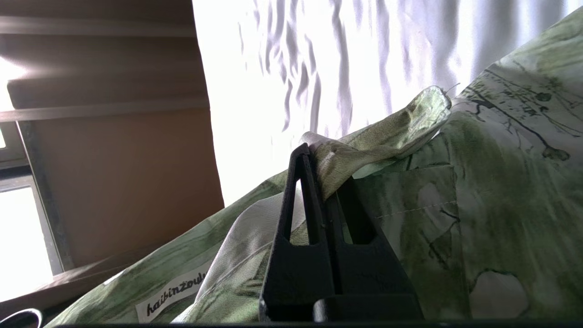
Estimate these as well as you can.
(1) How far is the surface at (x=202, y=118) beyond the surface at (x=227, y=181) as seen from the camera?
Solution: 709 mm
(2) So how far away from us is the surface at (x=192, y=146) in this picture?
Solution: 1396 mm
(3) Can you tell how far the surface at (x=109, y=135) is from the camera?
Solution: 1202 mm
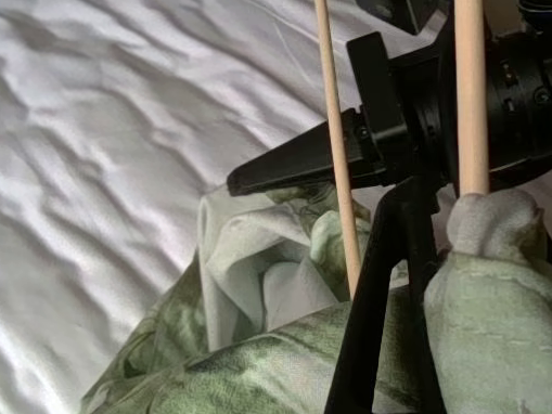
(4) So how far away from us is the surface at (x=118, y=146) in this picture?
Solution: 572 mm
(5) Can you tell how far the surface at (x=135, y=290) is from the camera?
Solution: 501 mm
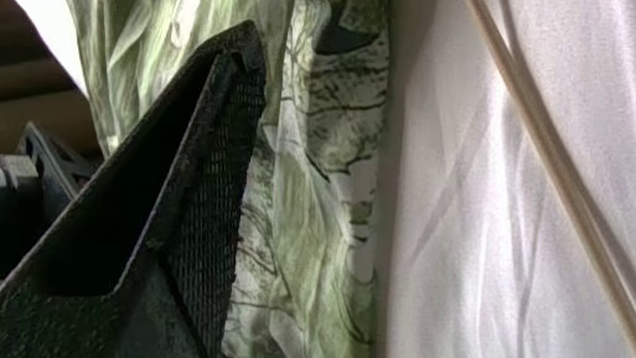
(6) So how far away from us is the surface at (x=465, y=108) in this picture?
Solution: 198 mm
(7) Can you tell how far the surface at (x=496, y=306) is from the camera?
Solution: 206 mm
